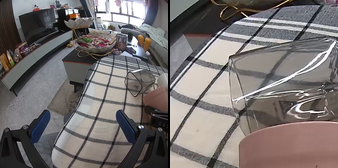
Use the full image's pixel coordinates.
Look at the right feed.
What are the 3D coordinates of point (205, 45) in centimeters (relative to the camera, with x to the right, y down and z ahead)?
(-7.5, -6.0, 28.8)

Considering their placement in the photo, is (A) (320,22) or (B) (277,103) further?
(A) (320,22)

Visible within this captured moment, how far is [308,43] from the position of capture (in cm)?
14.6

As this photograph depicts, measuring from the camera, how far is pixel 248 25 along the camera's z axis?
0.295 meters

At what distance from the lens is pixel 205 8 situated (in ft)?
5.587

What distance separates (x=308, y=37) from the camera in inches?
9.46

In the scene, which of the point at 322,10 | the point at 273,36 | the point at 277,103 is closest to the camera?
the point at 277,103

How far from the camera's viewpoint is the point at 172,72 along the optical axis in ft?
3.906

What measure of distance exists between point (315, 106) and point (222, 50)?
178 millimetres

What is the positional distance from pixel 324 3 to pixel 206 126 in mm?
431

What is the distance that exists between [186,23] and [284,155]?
5.684ft

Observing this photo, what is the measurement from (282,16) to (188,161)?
23.3cm

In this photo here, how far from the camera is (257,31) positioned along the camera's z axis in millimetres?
274

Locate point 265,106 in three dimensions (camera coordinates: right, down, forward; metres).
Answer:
(0.007, 0.014, 0.121)

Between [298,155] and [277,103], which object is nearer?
[298,155]

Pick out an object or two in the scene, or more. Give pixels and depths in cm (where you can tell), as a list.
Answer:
- smoky clear cup [295,87]
- checked cloth [183,122]: 20.0 cm

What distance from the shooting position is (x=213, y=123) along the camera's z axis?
18.7 centimetres

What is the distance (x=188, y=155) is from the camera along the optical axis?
0.563 feet
